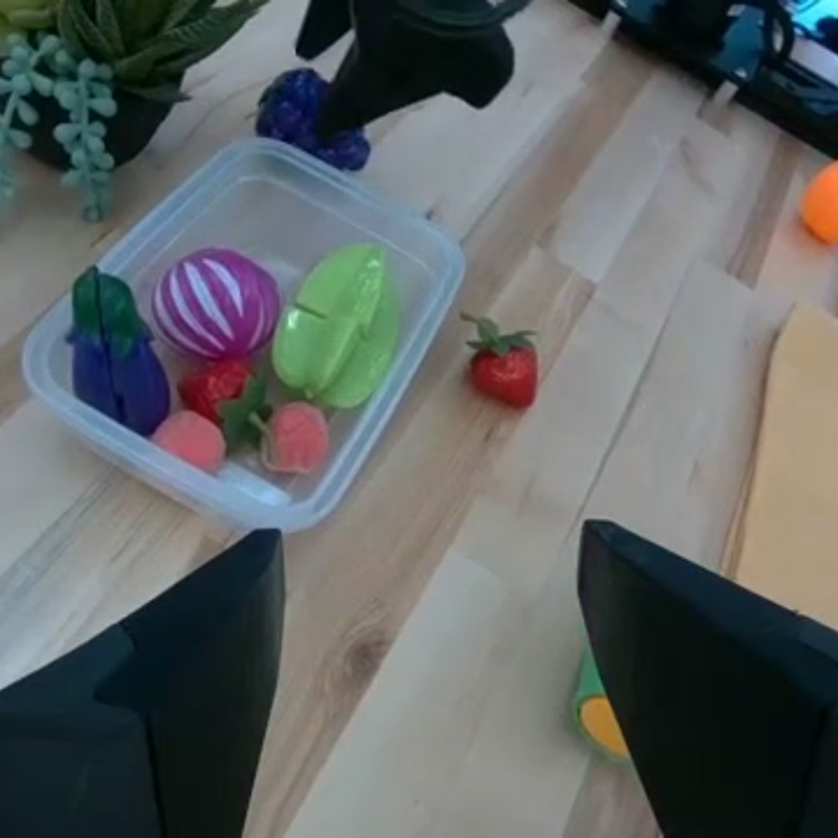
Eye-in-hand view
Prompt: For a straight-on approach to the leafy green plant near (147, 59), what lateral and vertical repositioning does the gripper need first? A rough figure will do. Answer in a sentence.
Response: In the wrist camera view, aligning the jaws with the leafy green plant near (147, 59) takes a move of 0.10 m to the left and 0.09 m up.

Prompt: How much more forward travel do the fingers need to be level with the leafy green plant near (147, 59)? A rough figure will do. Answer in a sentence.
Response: Ignoring sideways offset, the leafy green plant near (147, 59) is ahead of the fingertips along the gripper's axis by 0.25 m.

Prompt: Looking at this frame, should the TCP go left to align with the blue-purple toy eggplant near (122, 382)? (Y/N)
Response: Y.

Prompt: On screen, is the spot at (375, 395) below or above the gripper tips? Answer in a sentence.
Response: The spot at (375, 395) appears above the gripper tips in the photo.

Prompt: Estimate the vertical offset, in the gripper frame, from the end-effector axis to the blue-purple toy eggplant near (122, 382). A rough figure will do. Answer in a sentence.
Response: For the arm to point straight at the blue-purple toy eggplant near (122, 382), its up/down shift in the tool frame is 0.02 m down.

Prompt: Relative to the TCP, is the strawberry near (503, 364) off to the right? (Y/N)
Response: Y.

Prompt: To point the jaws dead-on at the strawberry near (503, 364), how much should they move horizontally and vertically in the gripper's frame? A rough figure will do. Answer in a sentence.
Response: In the gripper's frame, pointing the fingers straight at the strawberry near (503, 364) calls for a shift of 0.06 m to the right and 0.04 m down.

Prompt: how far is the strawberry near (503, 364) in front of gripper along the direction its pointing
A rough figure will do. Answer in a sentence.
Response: The axial distance from the jaws to the strawberry near (503, 364) is 0.24 m.

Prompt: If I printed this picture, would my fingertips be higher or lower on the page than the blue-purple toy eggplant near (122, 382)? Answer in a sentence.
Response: The fingertips are lower in the picture.

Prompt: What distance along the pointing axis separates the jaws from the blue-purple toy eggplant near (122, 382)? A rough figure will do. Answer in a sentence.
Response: Along where the gripper points, the separation between its tips and the blue-purple toy eggplant near (122, 382) is 0.16 m.

